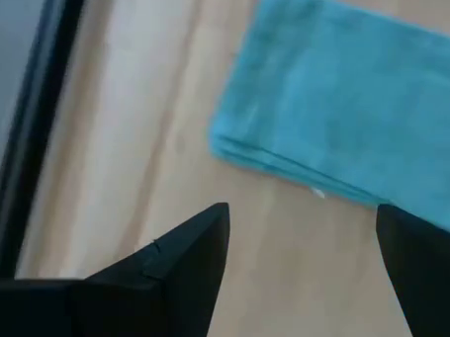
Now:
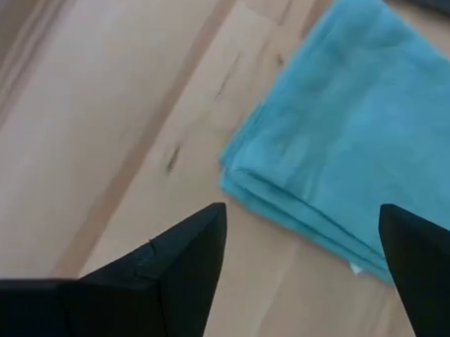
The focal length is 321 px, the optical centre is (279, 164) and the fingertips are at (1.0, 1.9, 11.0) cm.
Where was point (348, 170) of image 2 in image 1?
[295, 120]
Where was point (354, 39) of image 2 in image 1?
[277, 20]
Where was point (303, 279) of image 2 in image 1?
[281, 207]
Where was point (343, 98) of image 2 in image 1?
[279, 67]
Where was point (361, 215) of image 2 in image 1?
[311, 150]
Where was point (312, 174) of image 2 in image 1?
[267, 129]
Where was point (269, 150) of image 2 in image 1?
[234, 119]
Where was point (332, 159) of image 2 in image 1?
[281, 114]
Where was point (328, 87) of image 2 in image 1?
[266, 63]
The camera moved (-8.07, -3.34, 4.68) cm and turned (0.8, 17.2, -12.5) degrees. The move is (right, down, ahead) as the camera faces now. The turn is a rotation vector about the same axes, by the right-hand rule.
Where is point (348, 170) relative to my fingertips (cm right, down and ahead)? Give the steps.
Same point in image 1: (295, 120)
Lens distortion: small
Corrected for the turn = (295, 120) rotated by (-0.8, -17.2, 12.5) degrees = (207, 117)
Disparity in x = 207 − 348 = -141 px
Pixels from centre = 207 − 279 = -72 px
Depth = (focal length × move right − pixels from centre × move ahead) / disparity = (321 × (-8.07) − (-72) × 4.68) / (-141) = (-2590.47 − (-336.96)) / (-141) = -2253.51 / (-141) = 16.0 cm
Right of the camera = (x − centre x) × depth / focal length = (348 − 279) × 16.0 / 321 = 3.4 cm
Down from the camera = (y − centre y) × depth / focal length = (170 − 164) × 16.0 / 321 = 0.3 cm
Offset = (right, down, depth) − fingertips = (3.4, 0.3, 16.0) − (1.0, 1.9, 11.0) = (2.4, -1.6, 5.0) cm
Is that point where the fingertips would close? no
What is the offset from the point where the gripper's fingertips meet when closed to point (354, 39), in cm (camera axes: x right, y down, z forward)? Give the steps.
Same point in image 1: (277, 20)
Lens distortion: small
Corrected for the turn = (277, 20) rotated by (-0.8, -17.2, 12.5) degrees = (211, 13)
Disparity in x = 211 − 354 = -143 px
Pixels from centre = 211 − 279 = -68 px
Depth = (focal length × move right − pixels from centre × move ahead) / disparity = (321 × (-8.07) − (-68) × 4.68) / (-143) = (-2590.47 − (-318.24)) / (-143) = -2272.23 / (-143) = 15.9 cm
Right of the camera = (x − centre x) × depth / focal length = (354 − 279) × 15.9 / 321 = 3.7 cm
Down from the camera = (y − centre y) × depth / focal length = (39 − 164) × 15.9 / 321 = -6.2 cm
Offset = (right, down, depth) − fingertips = (3.7, -6.2, 15.9) − (1.0, 1.9, 11.0) = (2.7, -8.1, 4.9) cm
Is that point where the fingertips would close? no
